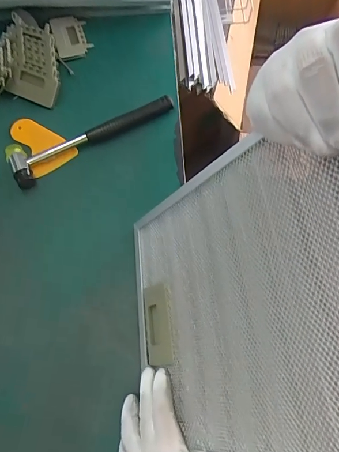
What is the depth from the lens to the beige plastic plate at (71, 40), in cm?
56.6
